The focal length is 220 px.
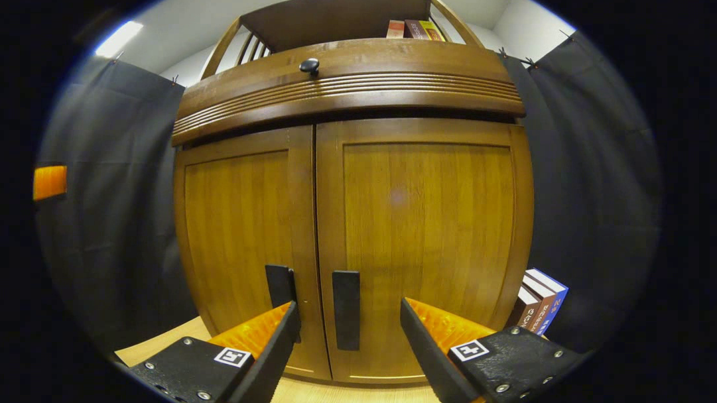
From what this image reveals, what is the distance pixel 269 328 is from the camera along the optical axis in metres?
0.098

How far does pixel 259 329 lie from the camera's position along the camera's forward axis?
0.307 ft

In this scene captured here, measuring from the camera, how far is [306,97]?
9.05 inches

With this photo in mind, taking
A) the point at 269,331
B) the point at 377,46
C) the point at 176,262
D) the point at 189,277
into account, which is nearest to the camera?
the point at 269,331

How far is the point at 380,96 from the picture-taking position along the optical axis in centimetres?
22.0

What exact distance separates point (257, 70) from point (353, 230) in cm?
30.6

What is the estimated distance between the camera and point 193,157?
26.4 centimetres

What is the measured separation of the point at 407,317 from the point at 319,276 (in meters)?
0.159

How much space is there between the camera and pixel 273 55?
0.788ft

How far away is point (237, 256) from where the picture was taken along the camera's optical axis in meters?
0.266

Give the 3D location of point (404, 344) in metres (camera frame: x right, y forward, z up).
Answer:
(0.076, 0.246, -0.243)

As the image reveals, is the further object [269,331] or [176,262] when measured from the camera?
[176,262]

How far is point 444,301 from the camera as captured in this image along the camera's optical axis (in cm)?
23.6

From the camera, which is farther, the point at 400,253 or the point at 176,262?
the point at 176,262

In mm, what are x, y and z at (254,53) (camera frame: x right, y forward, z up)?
(-316, 455, 543)

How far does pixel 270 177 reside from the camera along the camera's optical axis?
25.4cm

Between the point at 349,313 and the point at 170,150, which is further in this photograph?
the point at 170,150

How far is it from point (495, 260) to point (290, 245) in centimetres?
27.1

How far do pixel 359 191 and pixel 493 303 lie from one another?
26.6 cm

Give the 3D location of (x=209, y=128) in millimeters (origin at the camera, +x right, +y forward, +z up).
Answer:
(-220, 243, 127)

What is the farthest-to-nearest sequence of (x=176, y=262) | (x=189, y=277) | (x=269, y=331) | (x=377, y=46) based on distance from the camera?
(x=176, y=262), (x=189, y=277), (x=377, y=46), (x=269, y=331)

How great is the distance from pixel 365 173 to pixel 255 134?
6.37 inches

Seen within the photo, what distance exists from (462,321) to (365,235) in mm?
162
